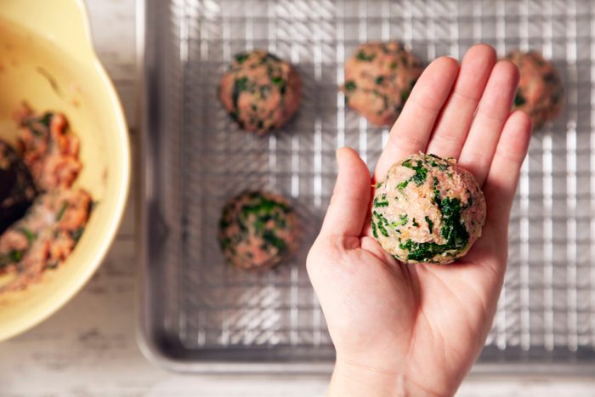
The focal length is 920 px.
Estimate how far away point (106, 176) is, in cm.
43.3
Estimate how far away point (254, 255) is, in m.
0.467
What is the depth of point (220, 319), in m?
0.493
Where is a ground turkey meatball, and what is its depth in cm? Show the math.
Position in the image: (427, 210)
Opposite edges: (371, 218), (484, 201)
Size in pixels = sqrt((484 - 371)^2 + (218 - 201)^2) = 114 px
Real size ≈ 4.8 cm
Distance from the camera = focal length * real size / size in pixels = 920 * 4.8 / 114 = 38.7 cm
